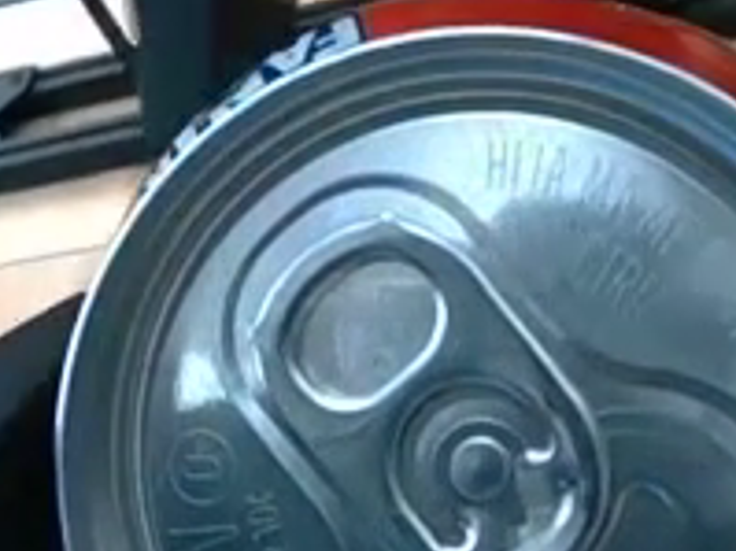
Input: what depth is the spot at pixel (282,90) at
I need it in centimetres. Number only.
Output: 8.2
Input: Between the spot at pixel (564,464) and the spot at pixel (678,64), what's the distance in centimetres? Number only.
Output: 2.7
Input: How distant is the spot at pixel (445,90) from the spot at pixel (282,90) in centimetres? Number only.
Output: 1.1
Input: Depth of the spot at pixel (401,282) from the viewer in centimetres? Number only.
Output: 8.0
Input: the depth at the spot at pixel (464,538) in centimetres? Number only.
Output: 8.0
